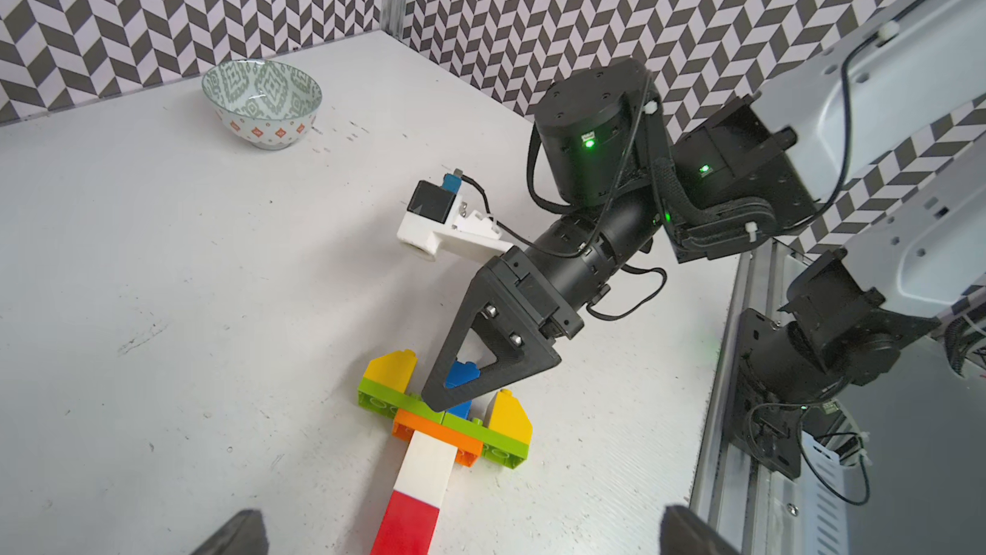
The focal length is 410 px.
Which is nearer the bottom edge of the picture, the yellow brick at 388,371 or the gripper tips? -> The gripper tips are nearer the bottom of the picture than the yellow brick at 388,371.
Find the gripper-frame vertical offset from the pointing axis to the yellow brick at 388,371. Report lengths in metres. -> It's 0.107 metres down in the gripper's frame.
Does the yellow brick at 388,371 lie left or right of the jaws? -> Going by the photo, left.
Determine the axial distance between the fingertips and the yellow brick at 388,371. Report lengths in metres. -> 0.182 metres.
